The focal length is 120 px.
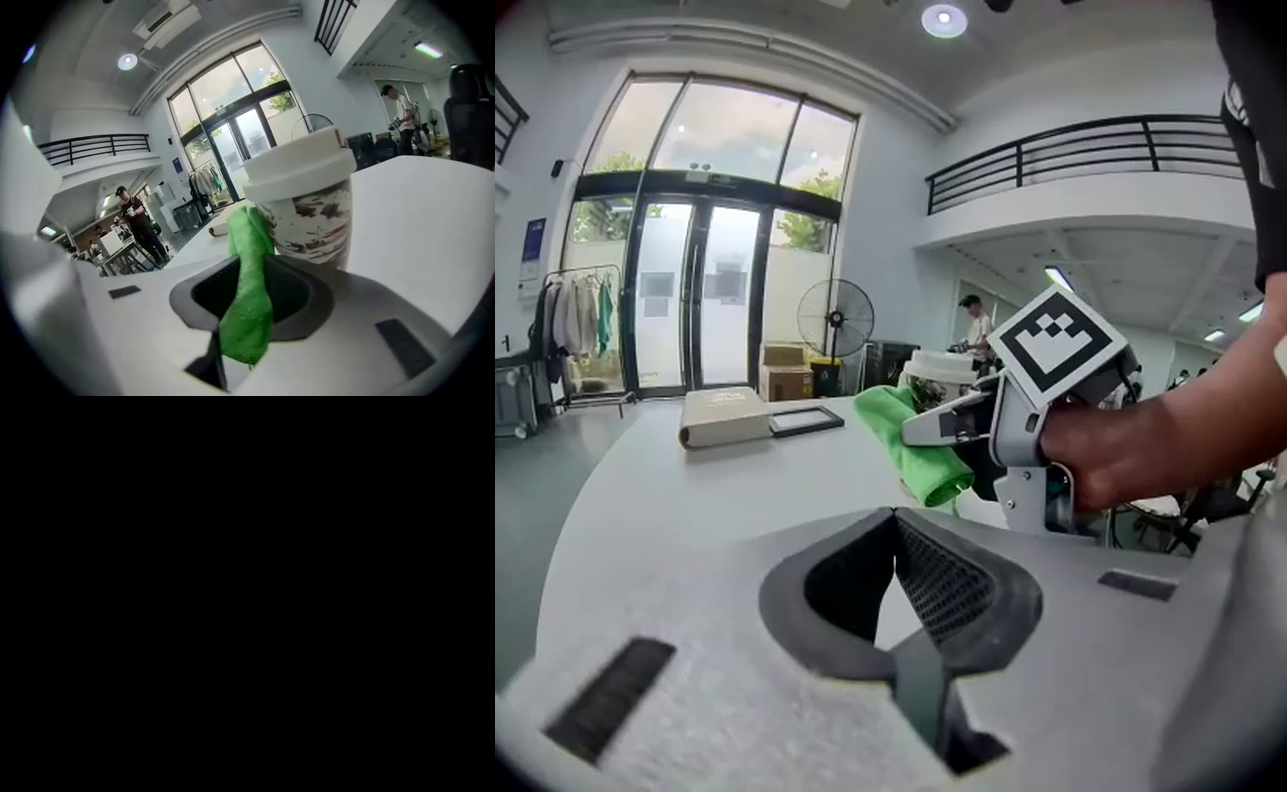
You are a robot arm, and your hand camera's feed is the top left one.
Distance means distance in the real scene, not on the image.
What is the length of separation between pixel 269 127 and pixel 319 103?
1.345 meters

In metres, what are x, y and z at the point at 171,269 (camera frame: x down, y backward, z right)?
(0.243, -0.310, -0.273)

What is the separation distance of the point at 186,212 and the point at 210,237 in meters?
3.291

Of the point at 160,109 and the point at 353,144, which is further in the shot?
the point at 160,109

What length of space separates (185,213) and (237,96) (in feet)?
12.129

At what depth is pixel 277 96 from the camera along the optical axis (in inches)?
96.16

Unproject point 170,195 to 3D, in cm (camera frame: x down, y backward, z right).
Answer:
(-5.2, -357.5, -284.3)

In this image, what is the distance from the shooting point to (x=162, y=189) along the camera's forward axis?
3325 millimetres

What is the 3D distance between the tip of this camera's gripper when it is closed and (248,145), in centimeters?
326.0

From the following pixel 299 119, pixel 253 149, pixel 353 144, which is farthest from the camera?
pixel 253 149

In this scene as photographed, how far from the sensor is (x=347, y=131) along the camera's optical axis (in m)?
2.108

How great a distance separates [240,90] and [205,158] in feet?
7.261

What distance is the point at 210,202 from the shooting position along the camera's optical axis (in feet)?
12.622

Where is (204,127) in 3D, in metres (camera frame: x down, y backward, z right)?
(-2.030, -3.005, -1.403)

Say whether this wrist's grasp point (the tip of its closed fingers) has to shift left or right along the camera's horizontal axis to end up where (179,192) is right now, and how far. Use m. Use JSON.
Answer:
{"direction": "left", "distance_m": 2.483}

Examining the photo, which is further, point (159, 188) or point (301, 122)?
point (159, 188)

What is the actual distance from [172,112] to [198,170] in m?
2.456

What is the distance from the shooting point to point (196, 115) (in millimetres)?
2975

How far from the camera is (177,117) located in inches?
122.52

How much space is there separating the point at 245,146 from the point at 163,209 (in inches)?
132.01

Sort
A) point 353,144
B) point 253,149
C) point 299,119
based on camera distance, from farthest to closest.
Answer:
point 253,149 → point 299,119 → point 353,144

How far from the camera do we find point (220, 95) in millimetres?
2665

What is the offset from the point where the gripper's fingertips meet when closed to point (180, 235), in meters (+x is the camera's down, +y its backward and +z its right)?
(1.120, -3.002, -2.158)

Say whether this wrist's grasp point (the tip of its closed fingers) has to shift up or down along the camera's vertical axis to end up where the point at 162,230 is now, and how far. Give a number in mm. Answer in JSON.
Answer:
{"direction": "down", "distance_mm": 1228}

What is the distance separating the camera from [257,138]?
114.99 inches

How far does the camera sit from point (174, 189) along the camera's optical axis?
11.763 ft

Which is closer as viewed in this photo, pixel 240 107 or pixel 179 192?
pixel 240 107
